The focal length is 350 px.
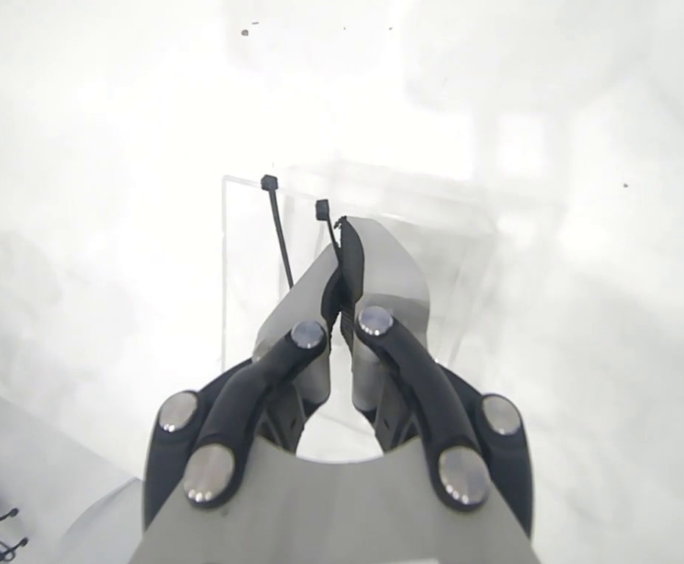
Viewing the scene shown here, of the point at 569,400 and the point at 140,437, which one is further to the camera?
the point at 140,437

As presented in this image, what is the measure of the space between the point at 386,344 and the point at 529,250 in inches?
3.56

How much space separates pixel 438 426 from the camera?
64mm

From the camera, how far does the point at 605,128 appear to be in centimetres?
10.0

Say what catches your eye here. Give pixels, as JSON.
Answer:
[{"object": "clear tray", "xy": [231, 274]}]

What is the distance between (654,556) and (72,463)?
306.0 centimetres

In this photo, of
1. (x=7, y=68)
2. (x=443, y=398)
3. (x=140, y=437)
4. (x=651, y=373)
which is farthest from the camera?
(x=140, y=437)

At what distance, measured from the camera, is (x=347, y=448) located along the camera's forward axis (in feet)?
0.681

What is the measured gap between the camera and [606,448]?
6.13 inches

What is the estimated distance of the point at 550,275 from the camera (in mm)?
130

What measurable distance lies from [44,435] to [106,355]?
9.257 feet

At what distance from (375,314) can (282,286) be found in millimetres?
104

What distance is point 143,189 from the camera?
0.178 metres

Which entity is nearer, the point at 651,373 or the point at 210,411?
the point at 210,411

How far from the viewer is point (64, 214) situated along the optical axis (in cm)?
21.0

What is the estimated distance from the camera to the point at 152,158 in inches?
6.56

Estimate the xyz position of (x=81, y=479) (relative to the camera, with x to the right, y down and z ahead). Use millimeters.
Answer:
(-1741, 1310, 2379)

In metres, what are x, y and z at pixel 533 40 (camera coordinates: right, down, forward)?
(0.060, -0.076, 0.094)
